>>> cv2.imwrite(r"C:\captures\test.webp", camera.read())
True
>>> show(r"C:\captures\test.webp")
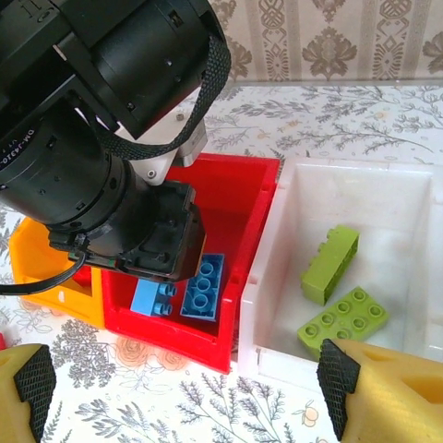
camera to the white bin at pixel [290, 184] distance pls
30.0 cm.
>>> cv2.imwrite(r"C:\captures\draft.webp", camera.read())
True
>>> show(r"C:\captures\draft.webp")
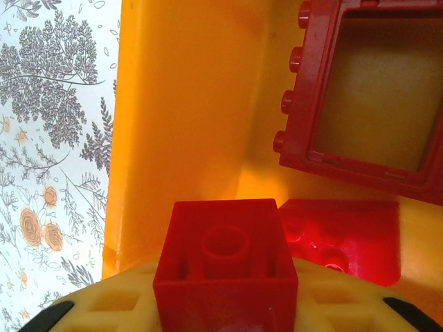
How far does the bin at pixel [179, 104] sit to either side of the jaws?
Left by 1.5 cm.
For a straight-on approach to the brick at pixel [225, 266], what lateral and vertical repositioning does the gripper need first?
Left by 0.1 cm, up by 2.3 cm.
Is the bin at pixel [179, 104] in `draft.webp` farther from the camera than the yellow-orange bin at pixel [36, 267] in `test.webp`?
No.
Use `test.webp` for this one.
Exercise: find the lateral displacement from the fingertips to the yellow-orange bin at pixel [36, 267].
Left by 15.7 cm.
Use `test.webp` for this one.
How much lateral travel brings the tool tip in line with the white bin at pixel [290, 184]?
Right by 9.1 cm.
